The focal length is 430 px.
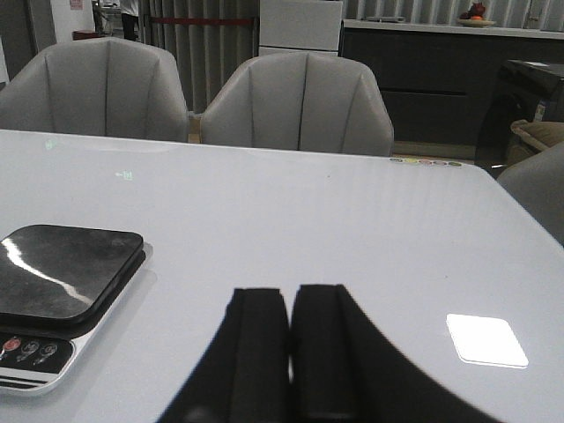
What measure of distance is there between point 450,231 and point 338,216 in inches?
5.88

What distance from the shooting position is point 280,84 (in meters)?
1.139

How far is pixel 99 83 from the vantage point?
45.89 inches

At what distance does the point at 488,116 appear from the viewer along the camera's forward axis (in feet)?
6.609

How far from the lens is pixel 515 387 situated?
34.3 cm

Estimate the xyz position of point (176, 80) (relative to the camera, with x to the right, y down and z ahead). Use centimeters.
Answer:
(-26.5, -31.0, 112.2)

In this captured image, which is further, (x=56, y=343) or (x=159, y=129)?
(x=159, y=129)

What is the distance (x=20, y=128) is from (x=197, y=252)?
0.840 meters

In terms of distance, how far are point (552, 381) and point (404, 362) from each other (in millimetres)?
348

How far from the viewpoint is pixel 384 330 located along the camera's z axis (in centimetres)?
39.7

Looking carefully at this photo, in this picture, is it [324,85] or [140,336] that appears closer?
[140,336]

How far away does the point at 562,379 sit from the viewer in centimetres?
35.2

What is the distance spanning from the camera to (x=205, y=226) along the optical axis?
0.562 m

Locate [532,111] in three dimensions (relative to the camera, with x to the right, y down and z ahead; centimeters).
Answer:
(95.5, -33.8, 165.1)

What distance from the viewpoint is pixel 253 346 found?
94 mm

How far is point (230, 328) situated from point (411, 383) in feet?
0.141

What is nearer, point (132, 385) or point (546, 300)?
point (132, 385)
